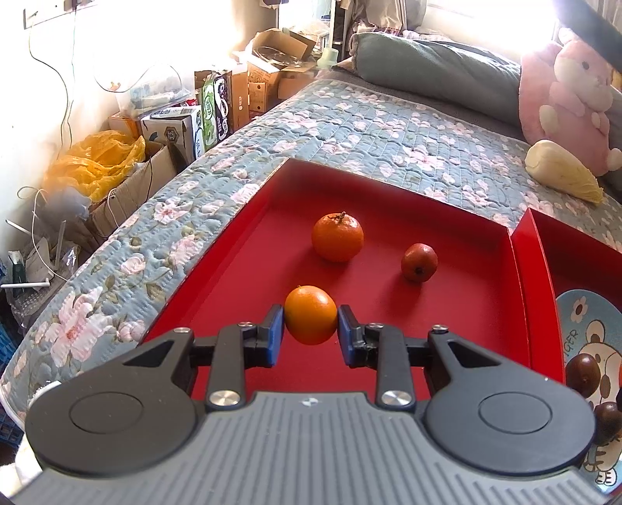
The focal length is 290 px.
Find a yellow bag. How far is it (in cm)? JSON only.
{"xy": [97, 163], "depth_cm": 75.0}
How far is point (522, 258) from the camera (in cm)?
20.8
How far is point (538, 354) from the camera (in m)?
0.14
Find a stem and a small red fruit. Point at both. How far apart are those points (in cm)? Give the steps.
Stem: at (343, 216), depth ≈ 22.0 cm
Small red fruit: at (419, 262), depth ≈ 21.6 cm
Offset in the image plane ≈ 7.0 cm
Depth offset = 22.0 - 21.6 = 0.4 cm
Total distance = √(offset in the image plane² + depth offset²) = √(7.0² + 0.4²) = 7.0 cm
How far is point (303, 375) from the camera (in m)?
0.17
